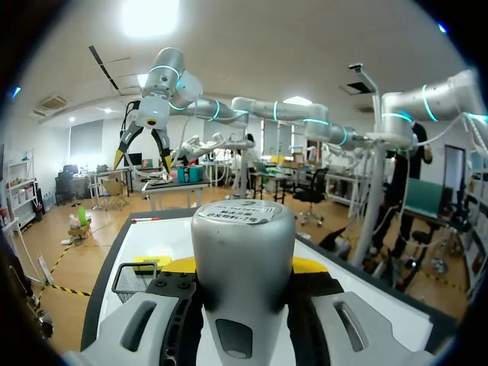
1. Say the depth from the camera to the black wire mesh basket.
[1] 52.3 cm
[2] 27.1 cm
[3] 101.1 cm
[2]
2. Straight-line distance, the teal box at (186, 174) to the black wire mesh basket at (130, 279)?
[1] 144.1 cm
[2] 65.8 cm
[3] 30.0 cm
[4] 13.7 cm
[1]
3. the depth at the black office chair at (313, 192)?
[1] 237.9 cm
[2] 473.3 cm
[1]
